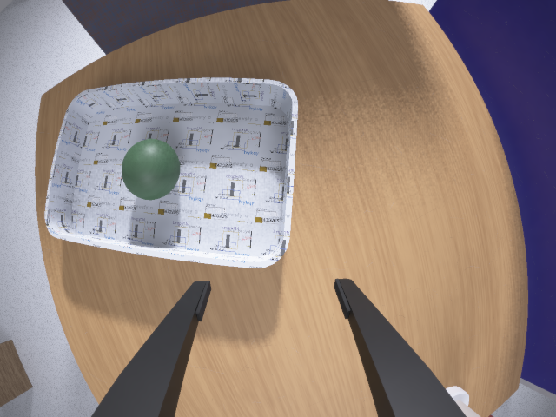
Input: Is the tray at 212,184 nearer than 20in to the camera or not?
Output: Yes.
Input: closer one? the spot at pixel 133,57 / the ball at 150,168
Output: The ball at 150,168.
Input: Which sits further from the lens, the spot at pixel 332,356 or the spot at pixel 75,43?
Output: The spot at pixel 75,43.
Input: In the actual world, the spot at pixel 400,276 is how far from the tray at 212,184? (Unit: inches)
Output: Around 8.7in.
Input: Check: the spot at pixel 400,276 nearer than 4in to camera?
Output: No.
